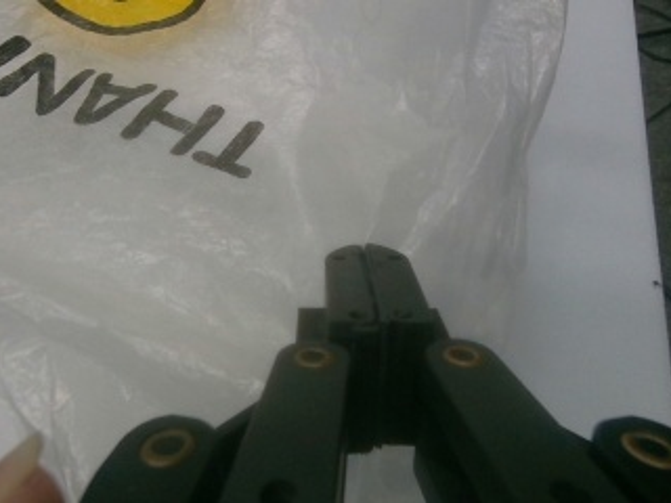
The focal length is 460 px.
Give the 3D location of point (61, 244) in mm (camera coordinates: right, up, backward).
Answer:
(-100, 3, -163)

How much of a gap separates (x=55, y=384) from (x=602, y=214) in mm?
180

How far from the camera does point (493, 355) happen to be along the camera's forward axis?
0.239 ft

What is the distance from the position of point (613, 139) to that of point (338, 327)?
0.138 m

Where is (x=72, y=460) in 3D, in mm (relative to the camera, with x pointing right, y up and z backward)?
(-71, -56, -119)

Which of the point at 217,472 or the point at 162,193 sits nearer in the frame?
the point at 217,472

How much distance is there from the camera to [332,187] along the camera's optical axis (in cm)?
16.6

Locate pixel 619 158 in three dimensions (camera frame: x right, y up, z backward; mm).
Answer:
(98, 32, -160)

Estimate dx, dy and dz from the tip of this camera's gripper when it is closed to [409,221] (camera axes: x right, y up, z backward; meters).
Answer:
(0.020, 0.017, -0.044)

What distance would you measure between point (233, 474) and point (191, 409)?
85 millimetres

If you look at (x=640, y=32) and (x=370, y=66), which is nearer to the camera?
(x=370, y=66)

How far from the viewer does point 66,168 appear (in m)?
0.176

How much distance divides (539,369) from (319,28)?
0.157m

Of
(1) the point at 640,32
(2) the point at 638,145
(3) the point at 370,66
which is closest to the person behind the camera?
(2) the point at 638,145

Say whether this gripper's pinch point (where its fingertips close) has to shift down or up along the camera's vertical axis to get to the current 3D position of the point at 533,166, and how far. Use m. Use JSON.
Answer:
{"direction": "up", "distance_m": 0.036}

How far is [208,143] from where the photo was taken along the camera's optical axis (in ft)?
0.576

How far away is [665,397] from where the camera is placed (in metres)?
0.130

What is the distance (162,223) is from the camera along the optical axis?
0.542ft

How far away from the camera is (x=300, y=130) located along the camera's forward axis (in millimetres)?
175

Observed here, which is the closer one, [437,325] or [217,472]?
[217,472]

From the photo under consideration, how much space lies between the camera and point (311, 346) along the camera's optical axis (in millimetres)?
75

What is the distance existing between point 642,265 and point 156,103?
0.186m

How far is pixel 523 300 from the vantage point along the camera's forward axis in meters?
0.142

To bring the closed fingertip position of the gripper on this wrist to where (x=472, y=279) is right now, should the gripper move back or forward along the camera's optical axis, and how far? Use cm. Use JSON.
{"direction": "forward", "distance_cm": 2.7}

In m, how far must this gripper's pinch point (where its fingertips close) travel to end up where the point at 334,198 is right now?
0.059

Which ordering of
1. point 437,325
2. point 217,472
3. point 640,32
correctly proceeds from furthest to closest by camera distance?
point 640,32 → point 437,325 → point 217,472

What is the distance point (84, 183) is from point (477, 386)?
0.166 metres
